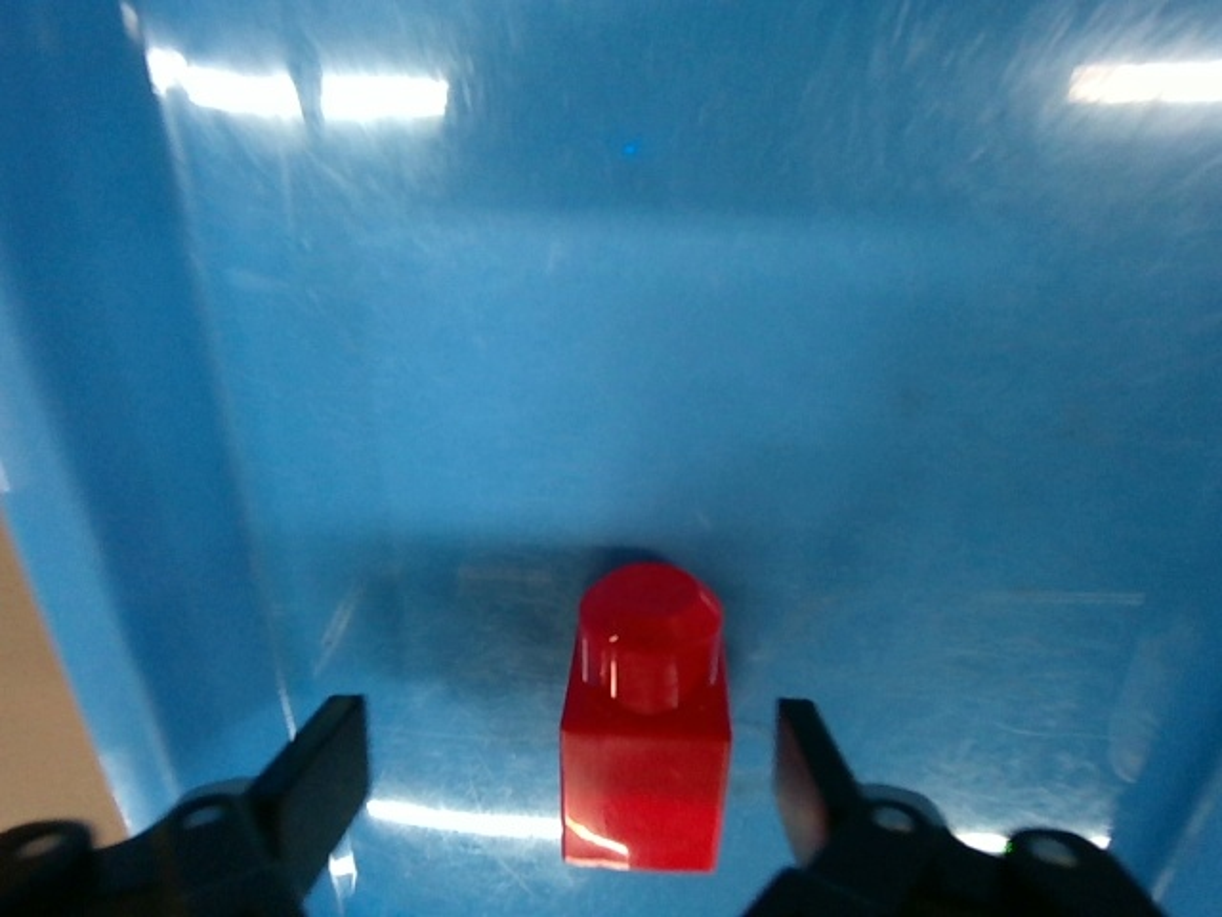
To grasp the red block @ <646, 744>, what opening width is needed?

3.1 cm.

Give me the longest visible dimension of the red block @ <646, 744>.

6.1 cm.

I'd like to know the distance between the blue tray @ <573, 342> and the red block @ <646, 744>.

7.4 cm.

